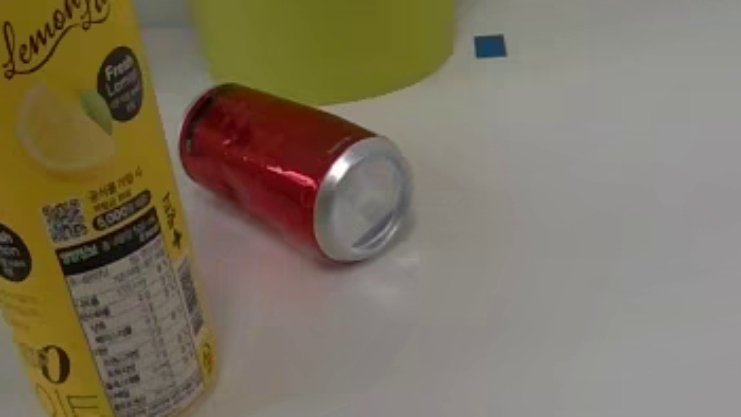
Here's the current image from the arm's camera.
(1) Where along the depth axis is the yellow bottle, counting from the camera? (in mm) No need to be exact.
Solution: 202 mm
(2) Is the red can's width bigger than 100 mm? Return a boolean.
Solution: false
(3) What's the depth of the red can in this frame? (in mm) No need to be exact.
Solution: 327 mm
